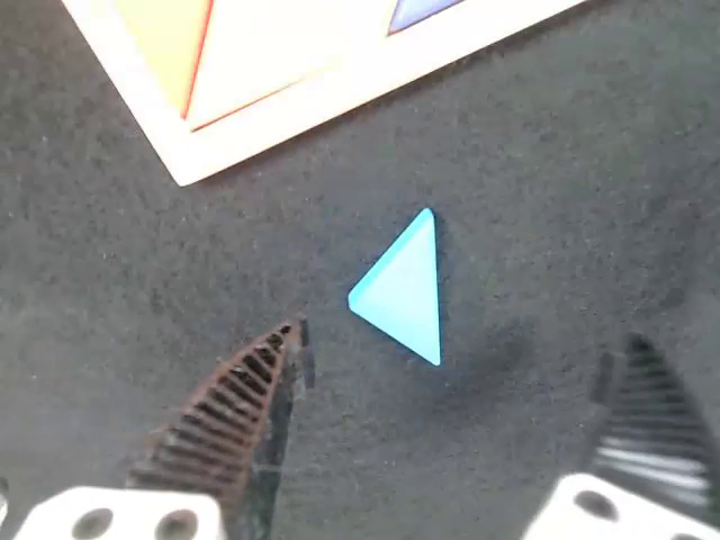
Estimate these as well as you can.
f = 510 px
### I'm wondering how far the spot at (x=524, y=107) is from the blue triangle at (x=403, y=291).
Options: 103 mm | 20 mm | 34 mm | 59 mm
59 mm

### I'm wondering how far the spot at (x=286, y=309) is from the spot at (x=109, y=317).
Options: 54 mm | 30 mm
54 mm

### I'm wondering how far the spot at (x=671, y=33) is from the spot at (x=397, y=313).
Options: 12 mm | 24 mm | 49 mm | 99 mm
99 mm

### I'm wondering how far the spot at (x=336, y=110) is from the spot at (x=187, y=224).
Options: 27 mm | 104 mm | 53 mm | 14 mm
53 mm

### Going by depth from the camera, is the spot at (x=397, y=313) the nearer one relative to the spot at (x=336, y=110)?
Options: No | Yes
No

